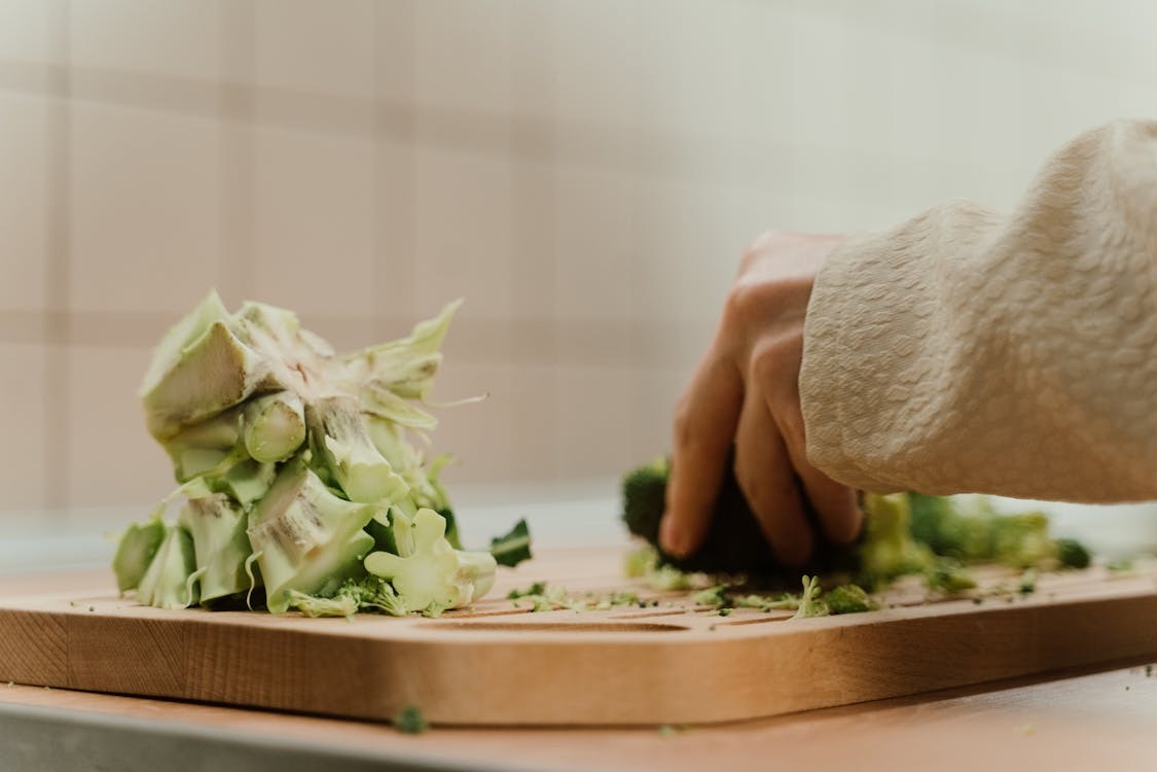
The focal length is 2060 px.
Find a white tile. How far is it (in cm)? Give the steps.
Position in the image: (141, 210)
Edge pixels: (139, 110), (146, 309)
Span in the image = sqrt((146 - 139)^2 + (309 - 110)^2) = 199 px
Actual span: about 10.3 cm
Distance from the camera = focal length * actual span / span in the image = 2060 * 10.3 / 199 = 106.6 cm
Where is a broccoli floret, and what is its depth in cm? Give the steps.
Position in the image: (722, 532)
Edge pixels: (622, 493), (847, 569)
Span in the image = sqrt((847 - 622)^2 + (569 - 493)^2) = 237 px
Actual span: about 7.7 cm
Distance from the camera = focal length * actual span / span in the image = 2060 * 7.7 / 237 = 66.9 cm
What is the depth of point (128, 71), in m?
1.068
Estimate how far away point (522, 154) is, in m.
1.298
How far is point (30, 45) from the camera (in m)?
1.019
